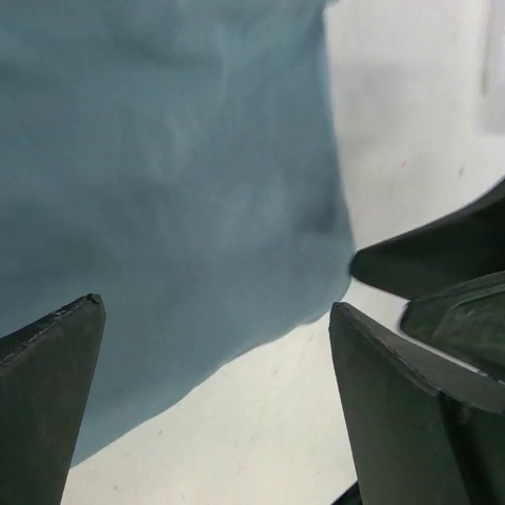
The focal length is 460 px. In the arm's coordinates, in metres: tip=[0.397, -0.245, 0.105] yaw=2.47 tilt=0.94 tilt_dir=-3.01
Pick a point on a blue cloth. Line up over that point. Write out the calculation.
Blue cloth: pixel (53, 149)
Going straight down, the gripper lands at: (76, 251)
Offset right in the image ≈ -0.007 m
Offset up in the image ≈ 0.049 m
Image right, in the arm's axes = (cos(yaw), sin(yaw)) = (cos(2.47), sin(2.47)) = (-0.783, 0.622)
Image up, in the arm's axes = (-sin(yaw), cos(yaw)) = (-0.622, -0.783)
Move = offset right × image right + offset up × image up = -0.007 × (-0.783, 0.622) + 0.049 × (-0.622, -0.783) = (-0.025, -0.043) m
Target = tip + move = (0.397, -0.245) + (-0.025, -0.043) = (0.372, -0.288) m
Length of the move = √((-0.025)² + (-0.043)²) = 0.050 m
Lined up before the move (within 0.02 m)? 0.050 ≥ 0.02, so no
